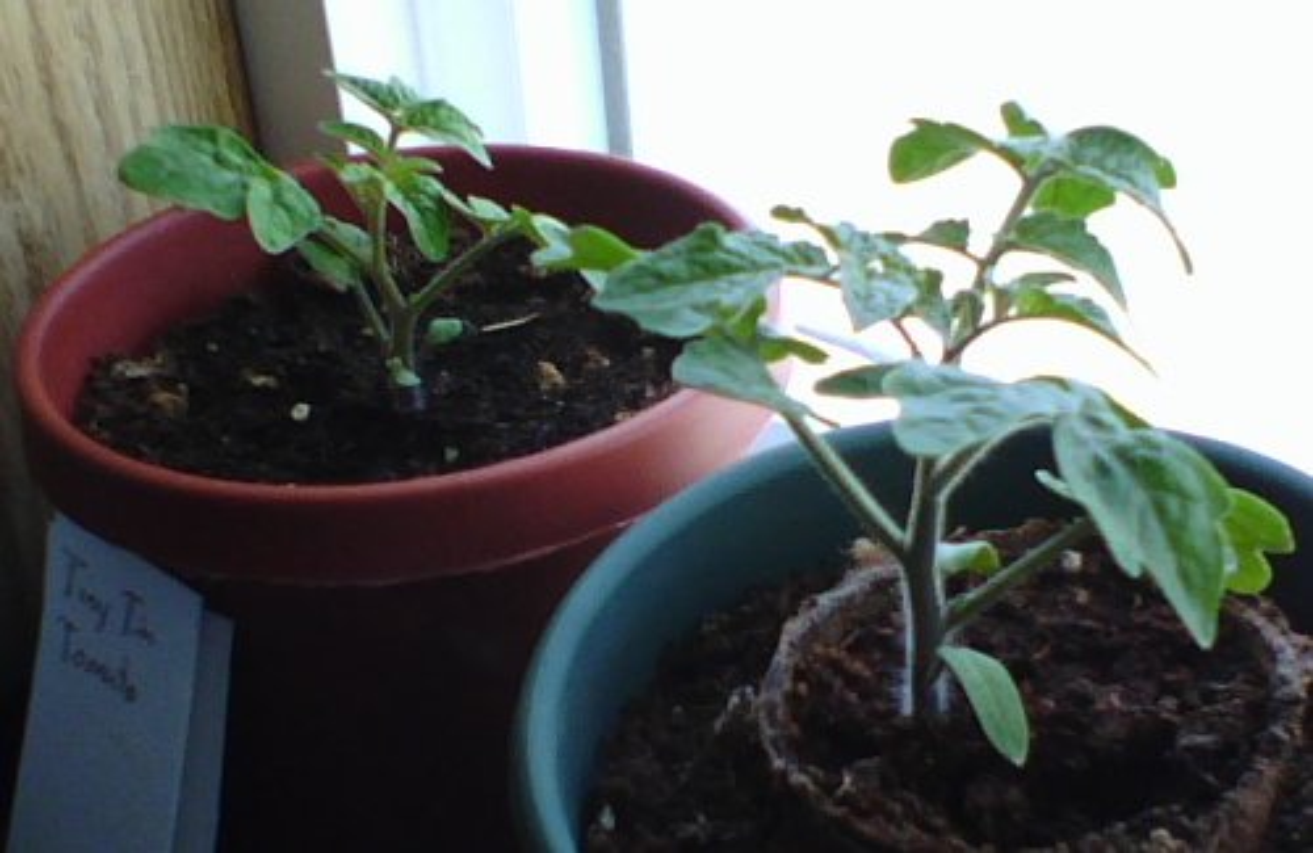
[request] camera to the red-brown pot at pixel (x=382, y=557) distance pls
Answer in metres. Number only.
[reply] 0.514
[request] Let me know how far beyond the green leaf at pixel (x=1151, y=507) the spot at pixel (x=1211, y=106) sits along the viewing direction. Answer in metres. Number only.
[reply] 0.152
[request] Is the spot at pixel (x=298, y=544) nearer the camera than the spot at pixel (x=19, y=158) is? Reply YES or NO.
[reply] YES
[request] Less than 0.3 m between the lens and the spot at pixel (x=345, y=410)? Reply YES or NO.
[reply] NO
